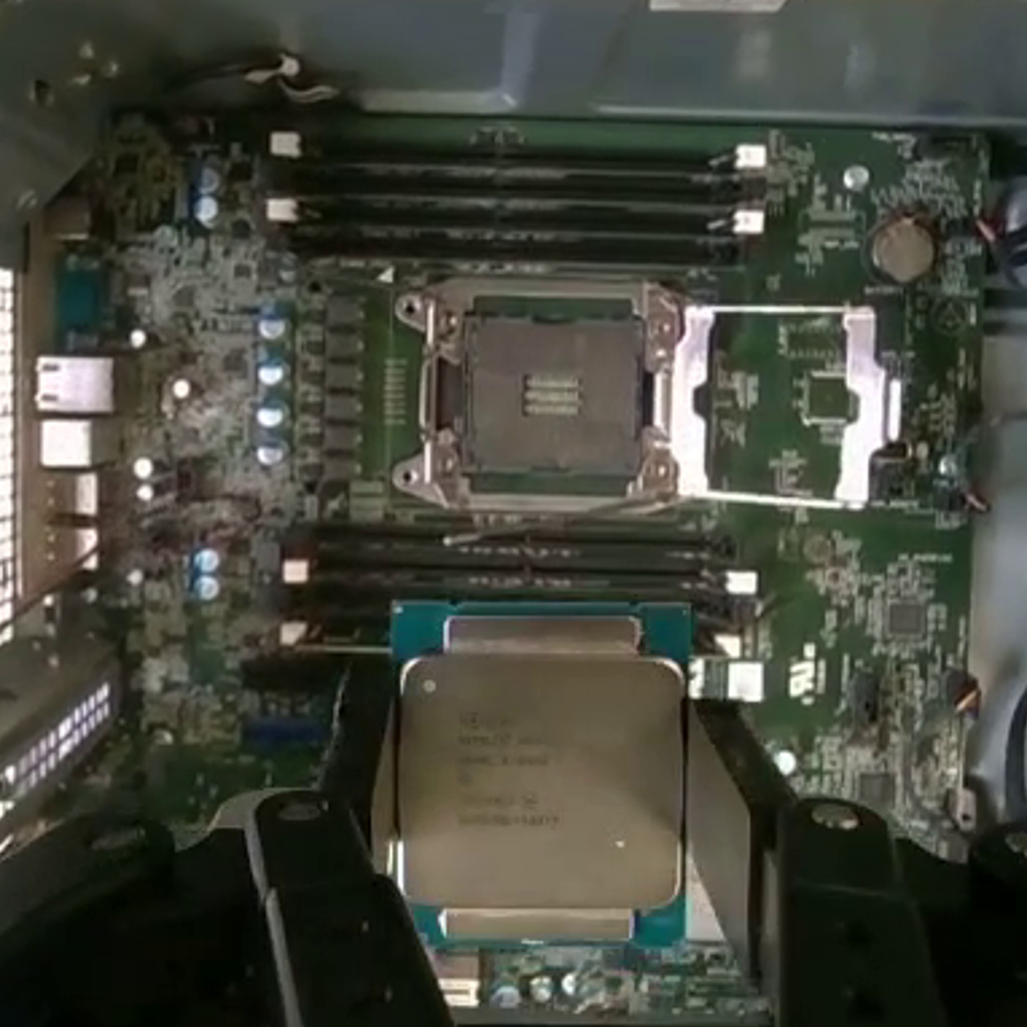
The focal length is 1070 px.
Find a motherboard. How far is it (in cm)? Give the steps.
Position in the image: (447, 358)
Endpoints: (117, 466), (966, 488)
Size in pixels = √((966 - 117)² + (488 - 466)²) = 849 px
Actual size ≈ 28.2 cm
Depth = focal length · actual size / size in pixels = 1070 · 28.2 / 849 = 35.5 cm
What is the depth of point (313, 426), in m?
0.35
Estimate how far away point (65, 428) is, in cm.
32.6
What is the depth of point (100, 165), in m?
0.35
